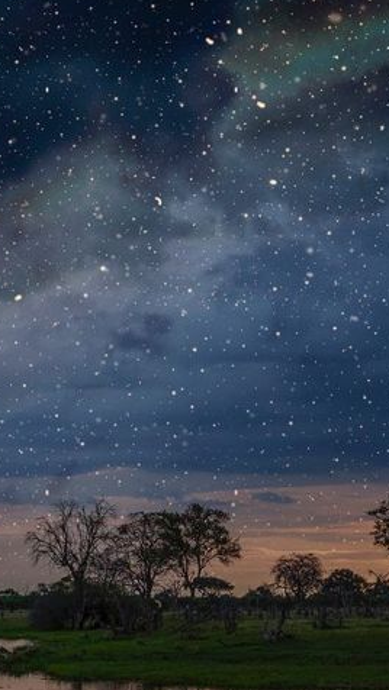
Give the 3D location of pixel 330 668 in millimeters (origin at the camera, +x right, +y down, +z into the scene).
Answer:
(6801, 16264, 60427)

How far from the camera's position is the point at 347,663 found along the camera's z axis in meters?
62.5

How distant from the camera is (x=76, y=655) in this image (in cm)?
7761

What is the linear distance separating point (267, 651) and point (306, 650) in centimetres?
231

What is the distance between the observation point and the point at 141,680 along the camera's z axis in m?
61.6

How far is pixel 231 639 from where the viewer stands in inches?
3114

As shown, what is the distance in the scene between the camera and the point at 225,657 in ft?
225

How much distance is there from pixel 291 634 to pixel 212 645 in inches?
247

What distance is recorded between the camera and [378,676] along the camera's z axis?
5672 cm

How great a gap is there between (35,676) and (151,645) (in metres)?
13.9

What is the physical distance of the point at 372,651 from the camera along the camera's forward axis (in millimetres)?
67375

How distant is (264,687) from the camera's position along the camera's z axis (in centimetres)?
5577

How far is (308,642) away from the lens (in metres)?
74.3

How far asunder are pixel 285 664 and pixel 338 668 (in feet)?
12.6

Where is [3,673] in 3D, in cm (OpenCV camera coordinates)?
(-1144, 1958, 7117)

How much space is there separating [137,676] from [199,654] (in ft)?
31.2

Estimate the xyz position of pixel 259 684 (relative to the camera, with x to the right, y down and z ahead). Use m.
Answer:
(3.00, 15.88, 56.17)

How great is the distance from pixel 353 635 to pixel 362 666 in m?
18.9
